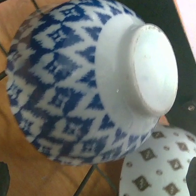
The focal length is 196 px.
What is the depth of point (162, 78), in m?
0.103
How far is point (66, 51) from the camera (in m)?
0.088
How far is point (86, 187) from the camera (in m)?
0.165
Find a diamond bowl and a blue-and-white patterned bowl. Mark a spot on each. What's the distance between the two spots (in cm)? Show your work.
Diamond bowl: at (163, 185), depth ≈ 14.1 cm
Blue-and-white patterned bowl: at (83, 80), depth ≈ 8.8 cm
Gap in the image plane ≈ 8.9 cm
Depth gap = 14.1 - 8.8 = 5.3 cm
Distance = sqrt(gap in the image plane^2 + depth gap^2) = sqrt(8.9^2 + 5.3^2) = 10.4 cm
